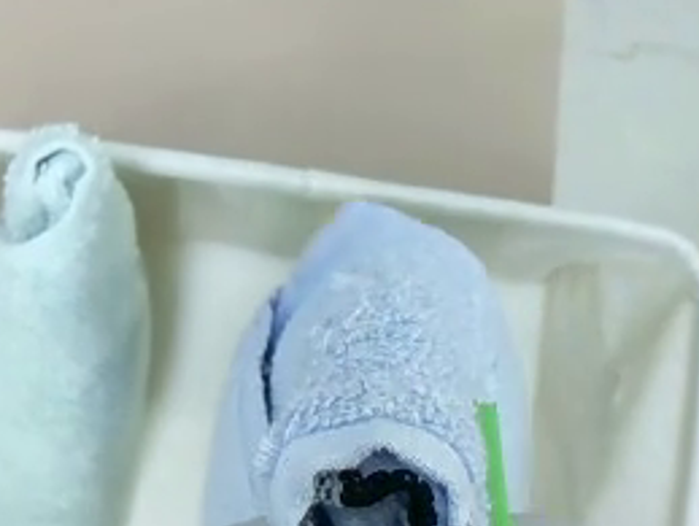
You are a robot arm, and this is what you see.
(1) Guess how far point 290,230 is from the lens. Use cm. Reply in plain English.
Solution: Roughly 36.3 cm from the viewpoint.
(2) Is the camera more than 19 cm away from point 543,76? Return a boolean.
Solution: true
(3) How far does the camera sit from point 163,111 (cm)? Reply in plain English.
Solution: About 42.3 cm from the camera.
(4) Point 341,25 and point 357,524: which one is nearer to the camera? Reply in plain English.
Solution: Closer: point 357,524
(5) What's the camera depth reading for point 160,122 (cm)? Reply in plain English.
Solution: 42.3 cm, roughly.
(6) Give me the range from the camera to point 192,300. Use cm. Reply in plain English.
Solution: It's roughly 41.8 cm from the lens.
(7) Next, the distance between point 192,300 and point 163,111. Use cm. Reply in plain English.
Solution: The distance is about 8.4 cm.
